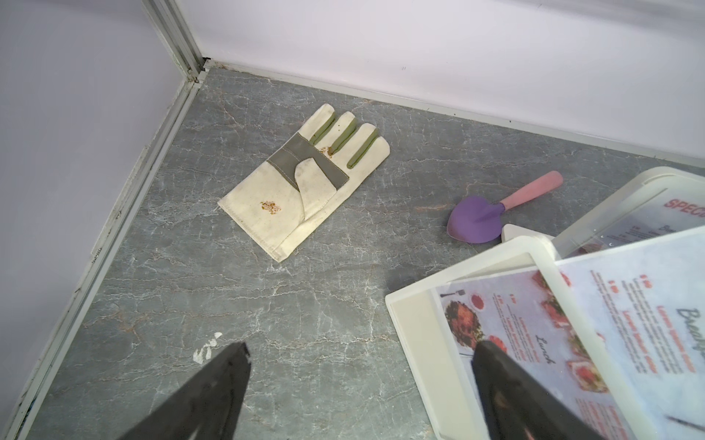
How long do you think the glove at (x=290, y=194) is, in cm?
~24.0 cm

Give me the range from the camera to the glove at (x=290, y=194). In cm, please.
~37.8 cm

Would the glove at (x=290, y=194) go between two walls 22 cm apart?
yes

